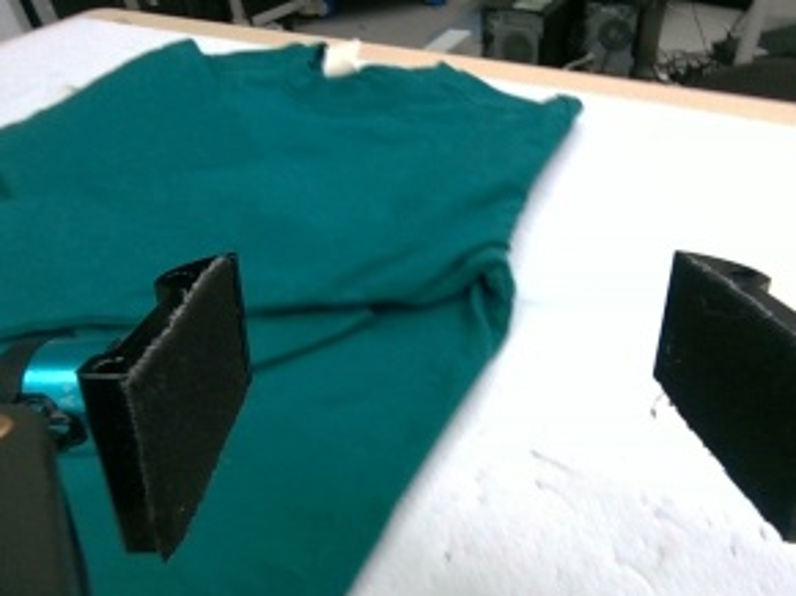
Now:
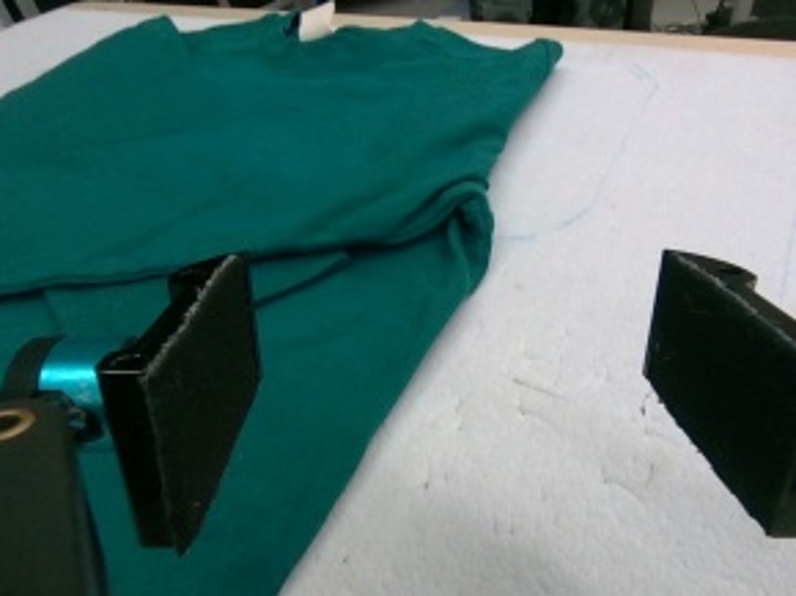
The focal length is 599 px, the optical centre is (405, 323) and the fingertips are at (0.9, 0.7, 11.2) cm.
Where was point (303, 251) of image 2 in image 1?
[329, 306]
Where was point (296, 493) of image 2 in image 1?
[324, 558]
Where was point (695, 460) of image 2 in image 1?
[702, 545]
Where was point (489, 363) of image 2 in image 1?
[509, 434]
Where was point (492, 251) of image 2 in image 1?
[513, 316]
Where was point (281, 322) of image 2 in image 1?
[307, 378]
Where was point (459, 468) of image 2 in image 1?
[479, 541]
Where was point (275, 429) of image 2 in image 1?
[303, 491]
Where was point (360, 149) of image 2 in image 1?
[385, 200]
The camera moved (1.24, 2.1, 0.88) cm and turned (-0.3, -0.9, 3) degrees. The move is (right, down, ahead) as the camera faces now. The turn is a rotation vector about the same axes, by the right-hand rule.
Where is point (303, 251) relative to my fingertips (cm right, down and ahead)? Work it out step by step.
Match in image 1: (329, 306)
Lens distortion: small
With the camera's turn undone = (329, 306) rotated by (0.3, 0.9, -3) degrees = (338, 307)
Shift in y = 307 - 251 = 56 px
Pixels from centre = 307 - 323 = -16 px
Depth = (focal length * move down - pixels from centre * move ahead) / shift = (599 * 2.1 - (-16) * 0.88) / 56 = (1257.9 - (-14.08)) / 56 = 1271.98 / 56 = 22.7 cm
Right of the camera = (x - centre x) * depth / focal length = (303 - 405) * 22.7 / 599 = -3.9 cm
Down from the camera = (y - centre y) * depth / focal length = (251 - 323) * 22.7 / 599 = -2.7 cm
From the fingertips = (right, down, depth) - fingertips = (-3.9, -2.7, 22.7) - (0.9, 0.7, 11.2) = (-4.8, -3.4, 11.5) cm
Would closing now pinch that exact spot? no
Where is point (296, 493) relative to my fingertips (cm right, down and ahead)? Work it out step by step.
Match in image 1: (324, 558)
Lens distortion: small
With the camera's turn undone = (324, 558) rotated by (0.3, 0.9, -3) degrees = (346, 558)
Shift in y = 558 - 493 = 65 px
Pixels from centre = 558 - 323 = 235 px
Depth = (focal length * move down - pixels from centre * move ahead) / shift = (599 * 2.1 - 235 * 0.88) / 65 = (1257.9 - 206.8) / 65 = 1051.1 / 65 = 16.2 cm
Right of the camera = (x - centre x) * depth / focal length = (296 - 405) * 16.2 / 599 = -2.9 cm
Down from the camera = (y - centre y) * depth / focal length = (493 - 323) * 16.2 / 599 = 4.6 cm
From the fingertips = (right, down, depth) - fingertips = (-2.9, 4.6, 16.2) - (0.9, 0.7, 11.2) = (-3.8, 3.9, 5.0) cm
Would closing now pinch that exact spot? no
